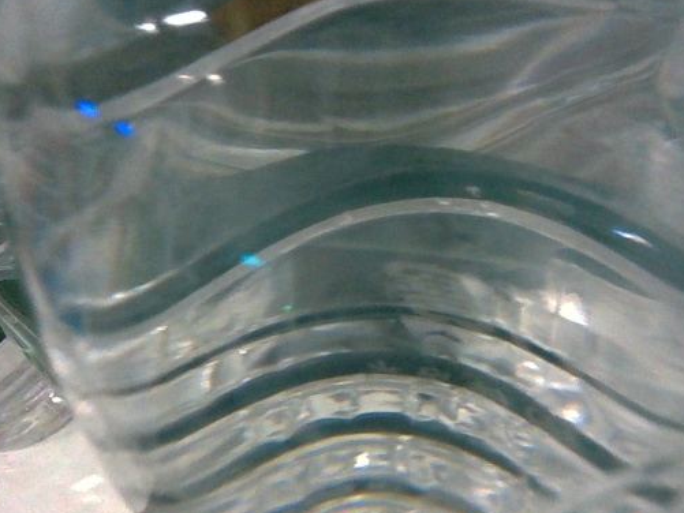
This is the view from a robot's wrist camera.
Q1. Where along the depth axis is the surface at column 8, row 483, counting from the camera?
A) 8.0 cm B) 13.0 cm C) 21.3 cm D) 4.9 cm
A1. C

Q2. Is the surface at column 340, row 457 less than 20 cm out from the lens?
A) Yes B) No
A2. A

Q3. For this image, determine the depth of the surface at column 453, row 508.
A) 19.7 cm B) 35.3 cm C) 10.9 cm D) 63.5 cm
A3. C

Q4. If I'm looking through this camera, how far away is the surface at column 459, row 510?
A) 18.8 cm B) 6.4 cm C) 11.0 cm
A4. C

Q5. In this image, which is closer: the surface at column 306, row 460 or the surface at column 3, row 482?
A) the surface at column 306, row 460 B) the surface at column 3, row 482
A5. A

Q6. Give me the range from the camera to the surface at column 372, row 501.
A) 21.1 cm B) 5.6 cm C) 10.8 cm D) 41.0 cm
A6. C

